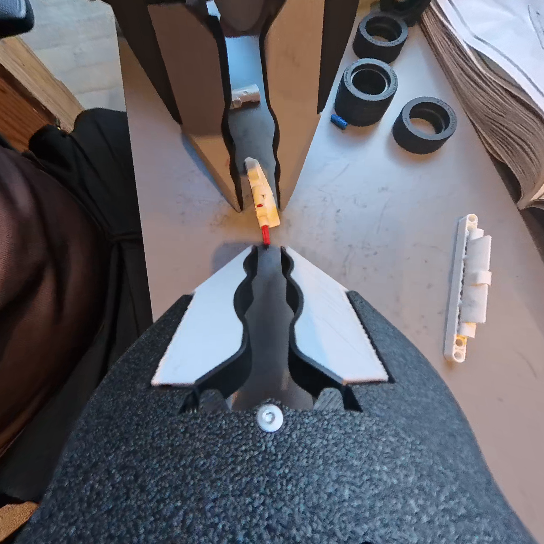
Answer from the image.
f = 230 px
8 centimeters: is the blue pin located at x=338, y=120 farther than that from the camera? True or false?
true
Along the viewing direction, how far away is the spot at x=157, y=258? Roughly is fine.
about 16 centimeters
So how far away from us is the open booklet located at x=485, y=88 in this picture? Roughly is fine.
about 18 centimeters
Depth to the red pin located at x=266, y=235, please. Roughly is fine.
about 16 centimeters
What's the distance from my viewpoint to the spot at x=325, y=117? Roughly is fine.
about 19 centimeters
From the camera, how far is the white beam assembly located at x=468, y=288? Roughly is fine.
about 14 centimeters
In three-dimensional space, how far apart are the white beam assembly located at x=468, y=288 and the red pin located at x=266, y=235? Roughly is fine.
about 13 centimeters
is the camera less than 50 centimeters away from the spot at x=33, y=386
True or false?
true
